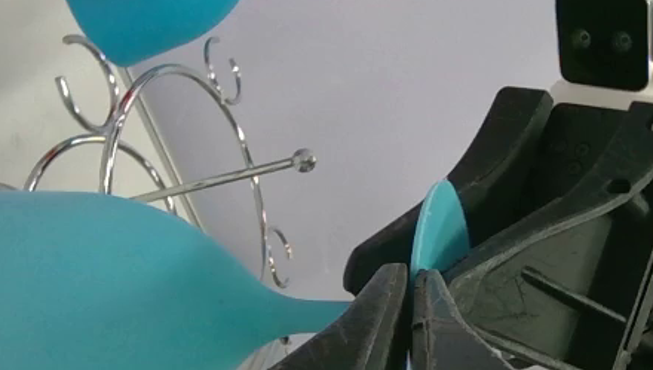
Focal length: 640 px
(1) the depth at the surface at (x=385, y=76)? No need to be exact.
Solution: roughly 78 cm
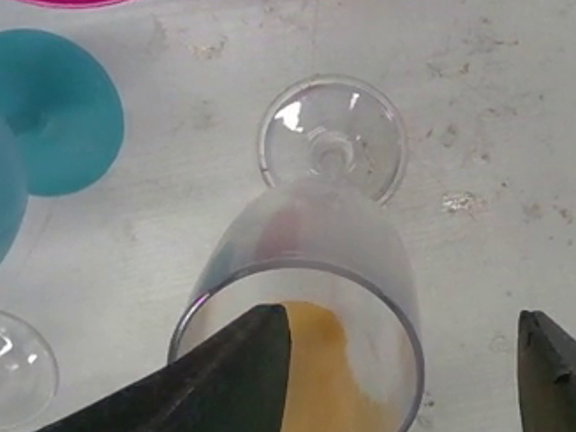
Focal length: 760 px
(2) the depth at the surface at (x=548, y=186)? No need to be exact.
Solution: roughly 35 cm
